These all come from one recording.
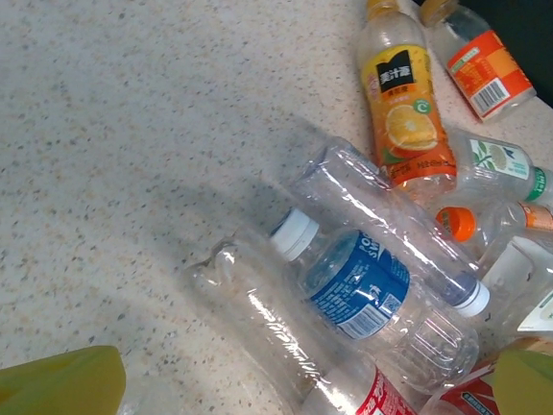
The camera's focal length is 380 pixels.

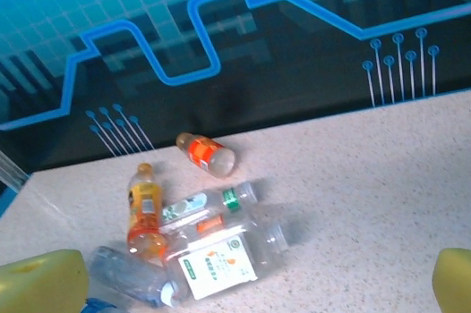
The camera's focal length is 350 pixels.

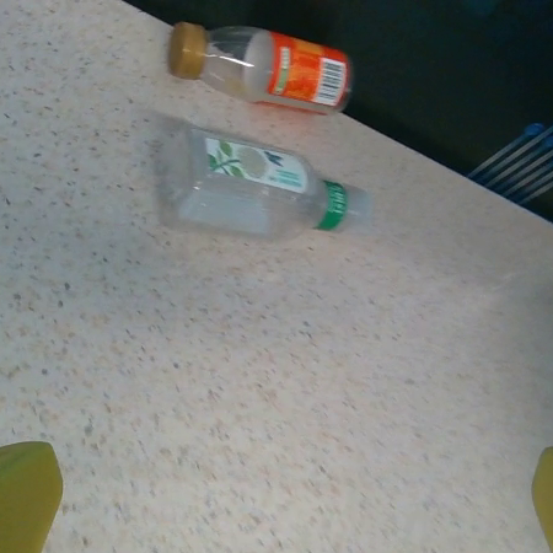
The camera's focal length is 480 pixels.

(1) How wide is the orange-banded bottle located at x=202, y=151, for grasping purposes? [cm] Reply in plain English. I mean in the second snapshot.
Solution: roughly 6 centimetres
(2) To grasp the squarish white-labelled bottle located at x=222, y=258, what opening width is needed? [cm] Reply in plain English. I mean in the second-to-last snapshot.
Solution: 10 centimetres wide.
